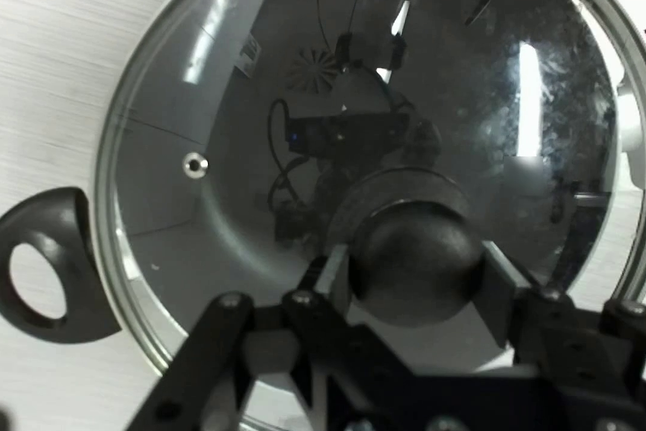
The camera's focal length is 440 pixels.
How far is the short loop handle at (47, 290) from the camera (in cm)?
23.3
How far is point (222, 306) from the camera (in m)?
0.116
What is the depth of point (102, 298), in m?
0.229
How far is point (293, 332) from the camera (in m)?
0.112
